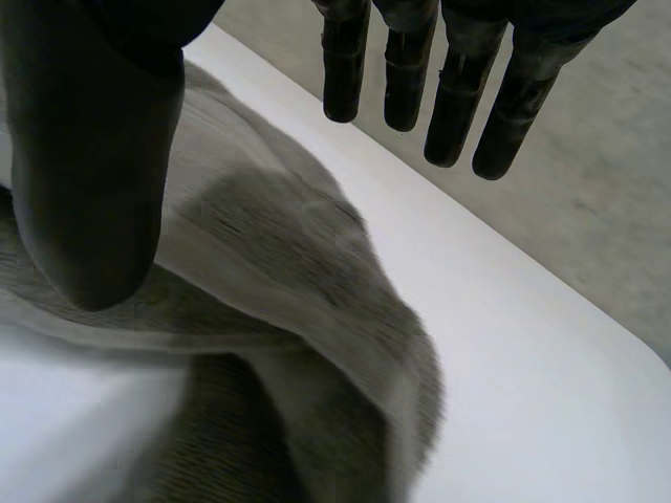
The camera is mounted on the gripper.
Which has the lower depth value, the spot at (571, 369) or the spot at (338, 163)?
Between the spot at (571, 369) and the spot at (338, 163), the one closer to the camera is the spot at (571, 369).
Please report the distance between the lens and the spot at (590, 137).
The range from the camera to the spot at (590, 137) is 0.580 metres.
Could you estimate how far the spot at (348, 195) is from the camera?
The depth of the spot at (348, 195) is 0.508 metres.
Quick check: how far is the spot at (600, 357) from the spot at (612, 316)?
The spot at (612, 316) lies at a distance from the spot at (600, 357) of about 0.198 metres.
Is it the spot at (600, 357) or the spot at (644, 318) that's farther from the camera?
Seen from the camera, of the spot at (600, 357) and the spot at (644, 318) the further one is the spot at (644, 318).
